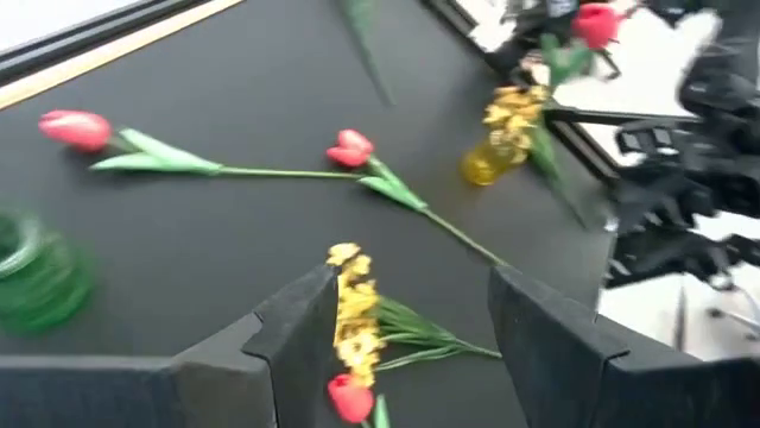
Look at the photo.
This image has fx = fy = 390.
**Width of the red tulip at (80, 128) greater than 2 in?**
no

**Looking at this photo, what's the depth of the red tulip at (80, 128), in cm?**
35.7 cm

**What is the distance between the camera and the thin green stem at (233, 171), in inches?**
17.2 in

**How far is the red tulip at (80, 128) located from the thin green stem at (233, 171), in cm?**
14.3 cm

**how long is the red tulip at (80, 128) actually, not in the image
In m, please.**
0.064 m

